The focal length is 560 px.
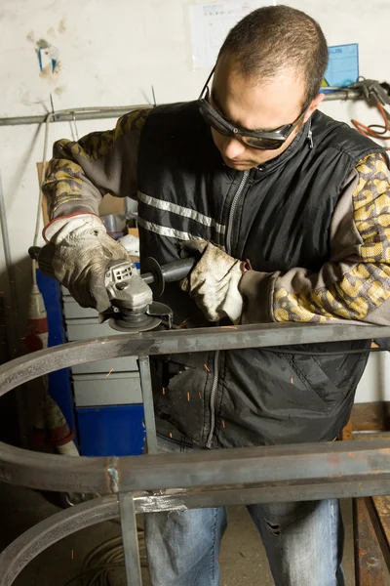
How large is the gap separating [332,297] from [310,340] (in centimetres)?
9

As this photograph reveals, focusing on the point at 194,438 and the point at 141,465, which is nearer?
the point at 141,465

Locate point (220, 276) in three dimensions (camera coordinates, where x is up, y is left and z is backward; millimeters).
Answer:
(32, -52, -1135)

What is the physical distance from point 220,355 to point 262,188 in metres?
0.37

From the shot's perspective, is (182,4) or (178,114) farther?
(182,4)

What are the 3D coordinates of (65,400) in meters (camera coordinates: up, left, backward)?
(-0.46, 0.56, -2.42)

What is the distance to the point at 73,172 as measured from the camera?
1.36m

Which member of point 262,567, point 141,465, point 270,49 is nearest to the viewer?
point 141,465

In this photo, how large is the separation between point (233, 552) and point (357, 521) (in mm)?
701

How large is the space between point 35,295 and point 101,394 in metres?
0.50

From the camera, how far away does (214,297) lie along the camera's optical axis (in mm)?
1130

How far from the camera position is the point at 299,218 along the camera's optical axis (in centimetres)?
110

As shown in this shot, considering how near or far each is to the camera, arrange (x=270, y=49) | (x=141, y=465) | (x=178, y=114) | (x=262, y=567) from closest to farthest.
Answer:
(x=141, y=465), (x=270, y=49), (x=178, y=114), (x=262, y=567)

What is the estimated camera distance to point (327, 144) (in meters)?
1.08

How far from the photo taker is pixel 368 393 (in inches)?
107

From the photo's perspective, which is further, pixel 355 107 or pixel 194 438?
pixel 355 107

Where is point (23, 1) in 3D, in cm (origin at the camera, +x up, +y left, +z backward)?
(117, 69, -227)

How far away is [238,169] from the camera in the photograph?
1104 millimetres

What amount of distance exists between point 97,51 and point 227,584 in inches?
83.6

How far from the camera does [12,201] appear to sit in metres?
2.53

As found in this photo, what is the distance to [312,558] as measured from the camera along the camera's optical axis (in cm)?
129

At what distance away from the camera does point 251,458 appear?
677 millimetres

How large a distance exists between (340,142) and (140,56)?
1526 millimetres
